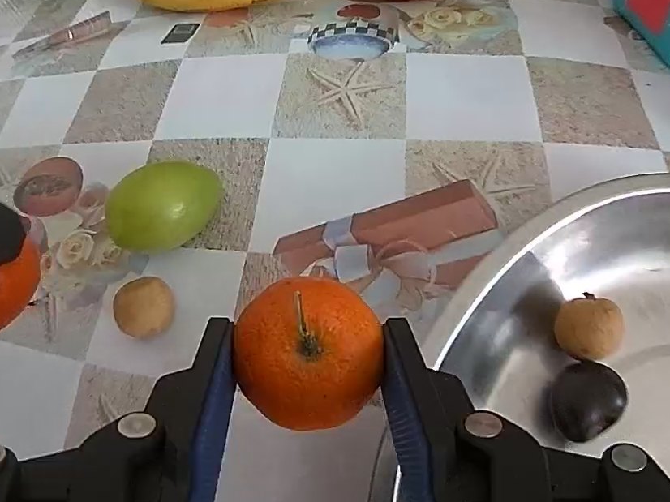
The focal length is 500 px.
### For the small brown fruit near (586, 326) to be kept by the crop, which half of the frame should be trimmed off, left or right?
left

### If a depth map placed the orange near (307, 341) at the distance where the small brown fruit near (586, 326) really is, would the mapped distance for the orange near (307, 341) be too high or too low?
too high

### If the picture were rotated 90 degrees clockwise, would the orange near (307, 341) appear above or below the small brown fruit near (586, 326)?
above

### Does the orange near (307, 341) fall short of being as far from the camera as the small brown fruit near (586, 326)?
yes

